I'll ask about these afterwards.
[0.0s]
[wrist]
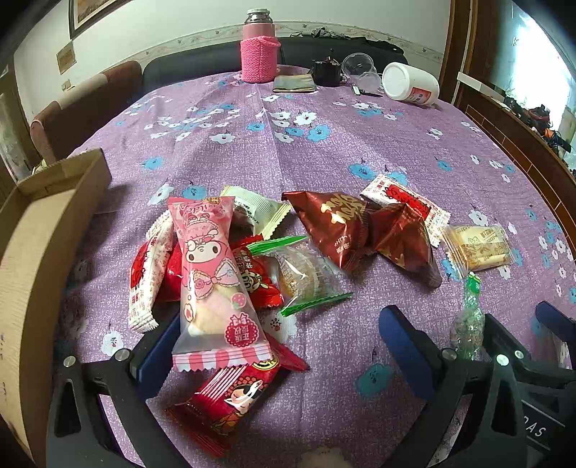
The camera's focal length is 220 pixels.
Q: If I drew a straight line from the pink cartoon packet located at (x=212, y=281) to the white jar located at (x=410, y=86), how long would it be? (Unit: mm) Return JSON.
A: {"value_mm": 453}
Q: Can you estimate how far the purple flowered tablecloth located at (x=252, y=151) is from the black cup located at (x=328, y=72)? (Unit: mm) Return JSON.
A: {"value_mm": 327}
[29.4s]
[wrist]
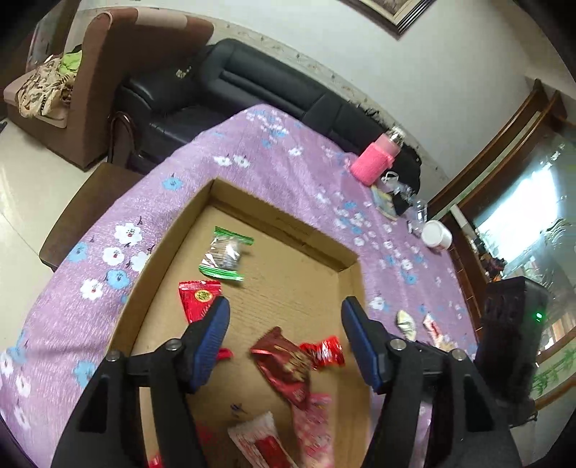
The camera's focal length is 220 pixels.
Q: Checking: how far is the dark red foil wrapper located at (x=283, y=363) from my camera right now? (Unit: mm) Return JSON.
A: {"value_mm": 145}
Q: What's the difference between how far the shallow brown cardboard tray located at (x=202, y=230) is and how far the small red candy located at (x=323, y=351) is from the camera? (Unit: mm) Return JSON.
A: {"value_mm": 35}
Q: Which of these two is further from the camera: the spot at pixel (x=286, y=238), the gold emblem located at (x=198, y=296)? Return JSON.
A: {"value": "spot at pixel (x=286, y=238)"}
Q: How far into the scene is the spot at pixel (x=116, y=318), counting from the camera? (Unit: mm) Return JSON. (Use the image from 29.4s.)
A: {"value_mm": 118}
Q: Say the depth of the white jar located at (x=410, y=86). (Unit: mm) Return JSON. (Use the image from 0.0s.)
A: {"value_mm": 290}
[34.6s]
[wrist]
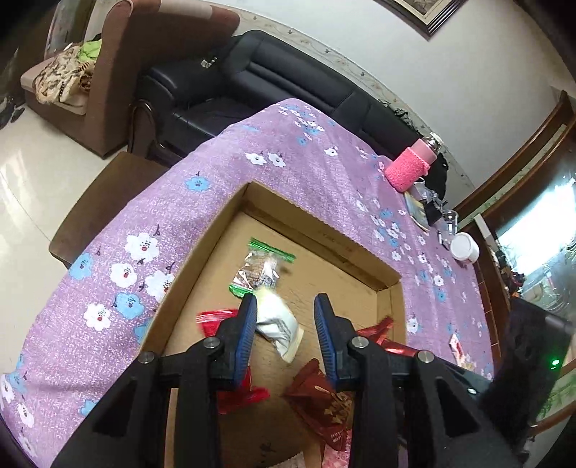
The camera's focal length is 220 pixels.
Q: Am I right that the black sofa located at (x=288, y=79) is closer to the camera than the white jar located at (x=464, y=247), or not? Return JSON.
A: {"value": false}
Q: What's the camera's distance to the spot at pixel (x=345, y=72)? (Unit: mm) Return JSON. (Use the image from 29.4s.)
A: {"value_mm": 1195}
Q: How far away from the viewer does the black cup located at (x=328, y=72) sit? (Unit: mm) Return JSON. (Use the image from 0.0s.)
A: {"value_mm": 353}
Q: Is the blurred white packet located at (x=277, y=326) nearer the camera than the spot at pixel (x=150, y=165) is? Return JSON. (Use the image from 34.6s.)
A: {"value": true}
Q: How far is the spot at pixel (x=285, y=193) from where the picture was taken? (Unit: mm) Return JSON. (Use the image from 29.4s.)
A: {"value_mm": 328}
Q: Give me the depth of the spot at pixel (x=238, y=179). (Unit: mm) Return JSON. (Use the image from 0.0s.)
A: {"value_mm": 177}
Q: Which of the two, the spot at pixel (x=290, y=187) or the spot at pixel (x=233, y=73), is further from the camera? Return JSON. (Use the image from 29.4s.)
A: {"value": "spot at pixel (x=233, y=73)"}
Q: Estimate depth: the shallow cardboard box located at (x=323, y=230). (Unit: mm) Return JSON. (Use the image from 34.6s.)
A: {"value_mm": 210}
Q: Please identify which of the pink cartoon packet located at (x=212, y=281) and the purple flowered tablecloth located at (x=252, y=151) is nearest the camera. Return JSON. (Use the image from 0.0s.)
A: {"value": "pink cartoon packet"}
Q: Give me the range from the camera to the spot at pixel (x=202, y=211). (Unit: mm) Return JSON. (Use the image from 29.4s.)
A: {"value_mm": 225}
